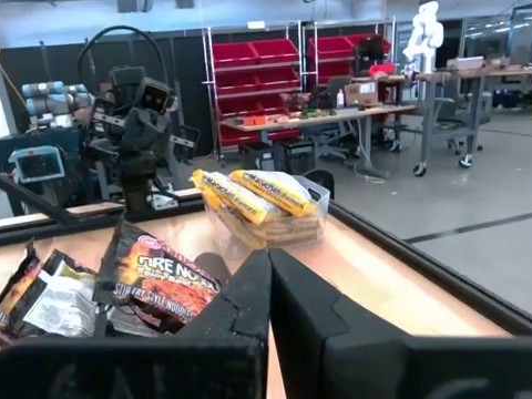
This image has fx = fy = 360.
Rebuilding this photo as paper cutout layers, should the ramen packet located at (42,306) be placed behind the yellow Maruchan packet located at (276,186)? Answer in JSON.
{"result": "no"}
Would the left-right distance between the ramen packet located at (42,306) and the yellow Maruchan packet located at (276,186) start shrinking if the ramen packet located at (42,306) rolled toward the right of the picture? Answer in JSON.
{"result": "yes"}
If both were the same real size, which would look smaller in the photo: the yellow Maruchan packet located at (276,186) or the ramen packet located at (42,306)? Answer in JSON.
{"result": "the yellow Maruchan packet"}
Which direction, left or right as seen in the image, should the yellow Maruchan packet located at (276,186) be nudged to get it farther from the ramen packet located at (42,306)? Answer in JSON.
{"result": "right"}
